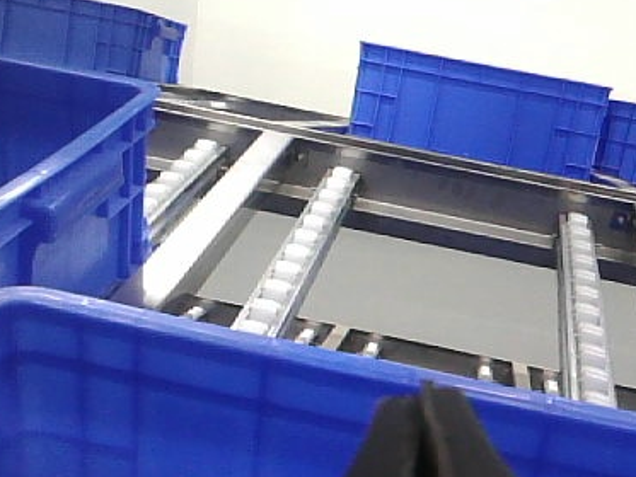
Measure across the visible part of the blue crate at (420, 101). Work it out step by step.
Physical span ≈ 41.3 cm
Edge pixels: (357, 90), (599, 134)
Apparent span = sqrt((599 - 357)^2 + (134 - 90)^2) = 246 px
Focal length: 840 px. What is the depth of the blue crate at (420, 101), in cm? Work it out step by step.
Distance from the camera = focal length * physical span / apparent span = 840 * 41.3 / 246 = 141.0 cm
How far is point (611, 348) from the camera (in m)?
0.89
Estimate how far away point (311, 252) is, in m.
0.85
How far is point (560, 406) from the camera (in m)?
0.40
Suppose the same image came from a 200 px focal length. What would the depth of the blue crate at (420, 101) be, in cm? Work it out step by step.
Distance from the camera = focal length * physical span / apparent span = 200 * 41.3 / 246 = 33.6 cm
